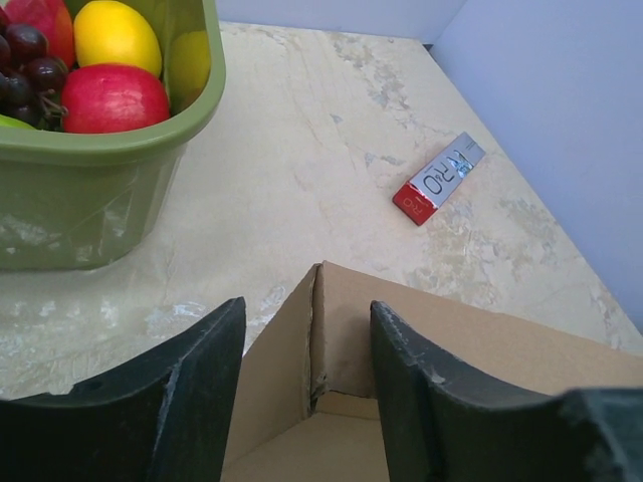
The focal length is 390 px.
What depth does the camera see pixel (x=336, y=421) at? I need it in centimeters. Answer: 14.1cm
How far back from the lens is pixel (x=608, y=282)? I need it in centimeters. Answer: 66.4cm
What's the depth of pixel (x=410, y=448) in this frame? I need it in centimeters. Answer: 8.3cm
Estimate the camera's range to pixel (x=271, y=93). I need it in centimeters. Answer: 48.5cm
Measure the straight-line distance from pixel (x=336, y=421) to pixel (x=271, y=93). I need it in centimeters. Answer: 43.2cm
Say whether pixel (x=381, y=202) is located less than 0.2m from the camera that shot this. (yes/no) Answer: No
